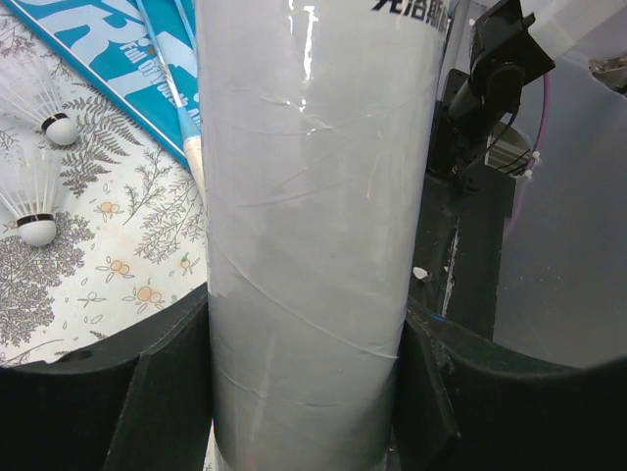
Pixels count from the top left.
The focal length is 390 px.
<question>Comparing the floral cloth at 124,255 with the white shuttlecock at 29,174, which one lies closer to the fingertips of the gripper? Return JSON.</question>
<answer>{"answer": "floral cloth"}</answer>
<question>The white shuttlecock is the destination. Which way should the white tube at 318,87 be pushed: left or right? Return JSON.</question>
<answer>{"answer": "left"}</answer>
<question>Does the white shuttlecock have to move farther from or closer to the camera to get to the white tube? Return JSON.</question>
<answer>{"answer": "closer"}</answer>
